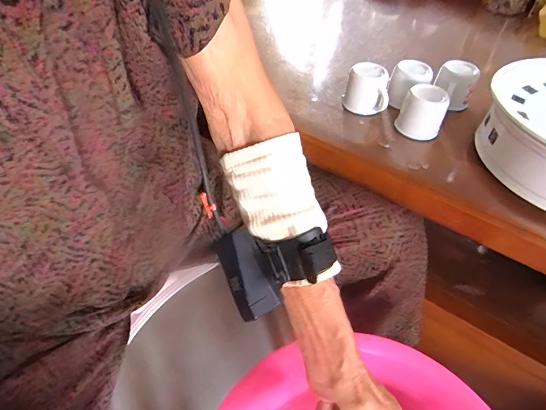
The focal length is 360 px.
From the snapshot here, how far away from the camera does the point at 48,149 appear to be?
0.242 metres

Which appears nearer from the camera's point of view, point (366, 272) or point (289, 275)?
point (289, 275)

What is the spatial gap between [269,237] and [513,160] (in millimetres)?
273

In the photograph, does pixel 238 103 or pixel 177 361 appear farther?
pixel 177 361

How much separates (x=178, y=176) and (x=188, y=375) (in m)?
0.503

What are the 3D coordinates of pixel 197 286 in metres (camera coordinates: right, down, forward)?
(-0.168, 0.181, 0.797)

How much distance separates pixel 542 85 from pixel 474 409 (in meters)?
0.378

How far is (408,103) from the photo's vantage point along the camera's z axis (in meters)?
0.439

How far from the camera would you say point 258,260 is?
287 mm

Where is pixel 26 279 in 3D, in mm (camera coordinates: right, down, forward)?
(-213, 64, 310)

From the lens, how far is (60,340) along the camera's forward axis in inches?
13.84

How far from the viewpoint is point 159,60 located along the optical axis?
0.854 ft

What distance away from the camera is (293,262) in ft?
0.966

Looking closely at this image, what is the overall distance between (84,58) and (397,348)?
404 millimetres

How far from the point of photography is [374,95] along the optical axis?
46.5cm

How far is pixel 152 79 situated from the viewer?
0.981 ft

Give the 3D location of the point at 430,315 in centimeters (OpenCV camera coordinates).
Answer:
(23.7, 16.7, 53.9)

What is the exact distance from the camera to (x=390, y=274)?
0.435 m

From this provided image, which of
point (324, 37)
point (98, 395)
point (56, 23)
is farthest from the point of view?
point (324, 37)

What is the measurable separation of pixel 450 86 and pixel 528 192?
0.623 ft

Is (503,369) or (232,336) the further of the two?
(232,336)

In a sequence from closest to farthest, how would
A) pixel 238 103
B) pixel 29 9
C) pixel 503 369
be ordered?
pixel 29 9 < pixel 238 103 < pixel 503 369

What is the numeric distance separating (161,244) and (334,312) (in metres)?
0.198
